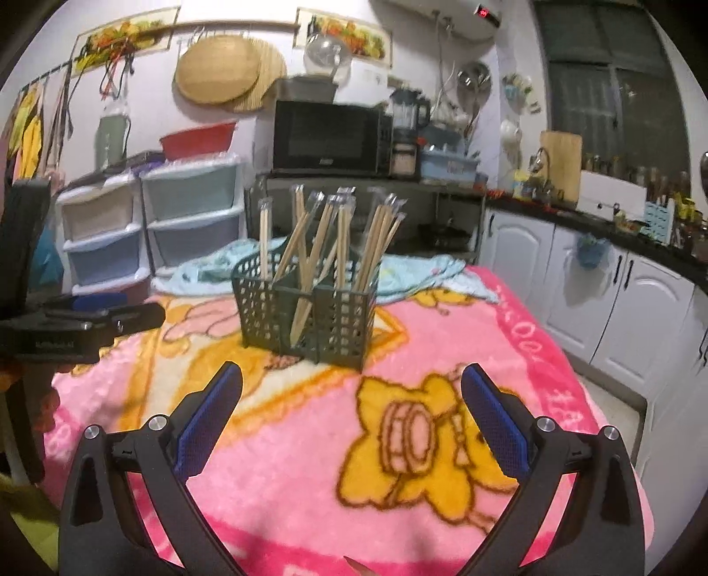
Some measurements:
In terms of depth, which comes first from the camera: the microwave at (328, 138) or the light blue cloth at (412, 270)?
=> It looks like the light blue cloth is nearer.
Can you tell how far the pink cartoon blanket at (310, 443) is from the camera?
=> 224 millimetres, roughly.
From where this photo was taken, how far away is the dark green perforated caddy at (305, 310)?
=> It's about 313 millimetres away.
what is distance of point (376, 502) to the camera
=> Approximately 168 millimetres.
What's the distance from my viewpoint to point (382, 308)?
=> It's about 478 millimetres away.
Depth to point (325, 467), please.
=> Maybe 200 millimetres.
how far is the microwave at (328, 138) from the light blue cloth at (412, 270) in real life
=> 569 millimetres or so.
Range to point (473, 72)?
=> The camera is 1199 millimetres from point (473, 72).
